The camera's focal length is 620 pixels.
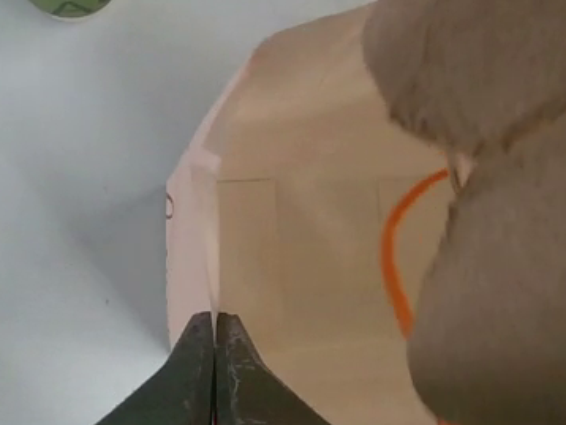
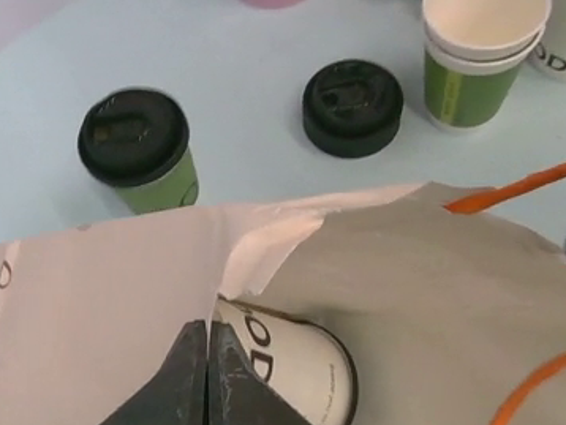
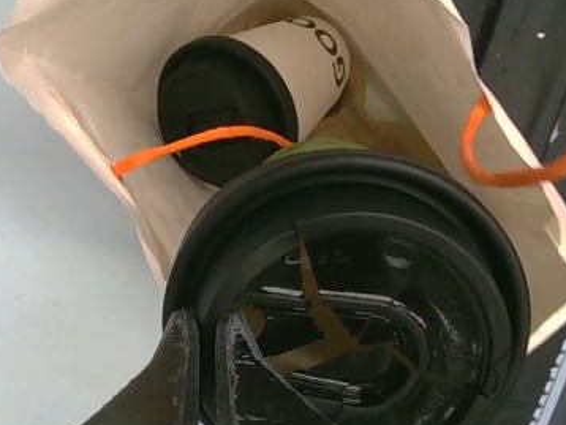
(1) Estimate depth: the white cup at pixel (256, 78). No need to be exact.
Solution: ~32 cm
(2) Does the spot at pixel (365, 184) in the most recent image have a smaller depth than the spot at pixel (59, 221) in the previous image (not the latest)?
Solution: Yes
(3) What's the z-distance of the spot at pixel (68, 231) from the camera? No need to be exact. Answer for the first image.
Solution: ~38 cm
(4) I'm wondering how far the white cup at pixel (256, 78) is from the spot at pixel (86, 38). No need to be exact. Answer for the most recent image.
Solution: ~10 cm
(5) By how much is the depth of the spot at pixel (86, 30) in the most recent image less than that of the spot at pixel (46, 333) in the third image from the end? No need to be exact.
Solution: 12 cm
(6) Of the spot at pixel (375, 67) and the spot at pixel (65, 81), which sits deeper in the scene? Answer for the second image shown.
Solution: The spot at pixel (65, 81)
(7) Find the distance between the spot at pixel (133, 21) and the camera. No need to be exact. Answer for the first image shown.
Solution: ~39 cm
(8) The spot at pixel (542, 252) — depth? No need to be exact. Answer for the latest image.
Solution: ~21 cm
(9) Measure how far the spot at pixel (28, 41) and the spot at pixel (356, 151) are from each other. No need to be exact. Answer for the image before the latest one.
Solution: ~41 cm
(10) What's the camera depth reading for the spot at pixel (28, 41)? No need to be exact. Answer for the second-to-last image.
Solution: ~69 cm
